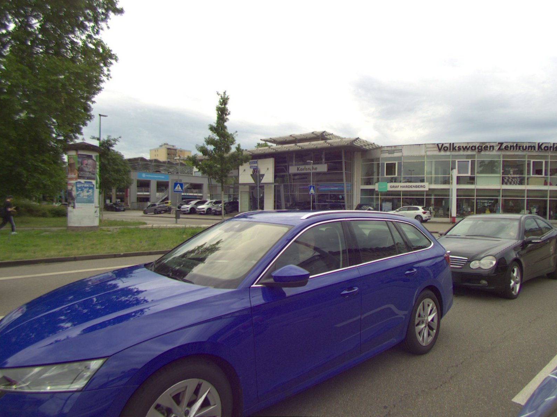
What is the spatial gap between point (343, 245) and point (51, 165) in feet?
83.9

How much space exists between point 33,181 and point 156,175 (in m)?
49.7

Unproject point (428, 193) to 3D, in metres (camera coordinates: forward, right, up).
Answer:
(38.00, 16.58, 1.59)

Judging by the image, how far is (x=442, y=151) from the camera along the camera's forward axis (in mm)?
32589

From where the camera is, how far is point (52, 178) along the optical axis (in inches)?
891

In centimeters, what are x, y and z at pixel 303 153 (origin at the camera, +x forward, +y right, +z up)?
(4219, 313, 647)

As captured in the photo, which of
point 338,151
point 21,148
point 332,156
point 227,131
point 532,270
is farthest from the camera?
point 332,156

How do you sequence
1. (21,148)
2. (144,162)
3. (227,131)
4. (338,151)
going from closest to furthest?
(227,131) → (21,148) → (338,151) → (144,162)

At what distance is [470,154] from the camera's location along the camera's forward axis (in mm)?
32954

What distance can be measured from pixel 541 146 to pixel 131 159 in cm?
6741

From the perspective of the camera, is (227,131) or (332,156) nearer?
(227,131)

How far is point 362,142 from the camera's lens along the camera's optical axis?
32.8 metres

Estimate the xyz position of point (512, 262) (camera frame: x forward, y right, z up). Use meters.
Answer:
(5.62, 3.83, -0.85)

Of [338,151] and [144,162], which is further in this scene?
[144,162]

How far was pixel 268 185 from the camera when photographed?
1559 inches

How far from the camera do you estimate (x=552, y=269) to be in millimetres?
7466

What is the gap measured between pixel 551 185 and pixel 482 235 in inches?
1278

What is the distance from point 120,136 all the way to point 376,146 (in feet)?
78.1

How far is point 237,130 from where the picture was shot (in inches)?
669

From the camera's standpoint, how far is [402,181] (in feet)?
112

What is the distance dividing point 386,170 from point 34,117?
33.1 meters

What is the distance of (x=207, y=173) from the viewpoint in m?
16.5

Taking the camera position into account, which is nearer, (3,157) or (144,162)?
(3,157)
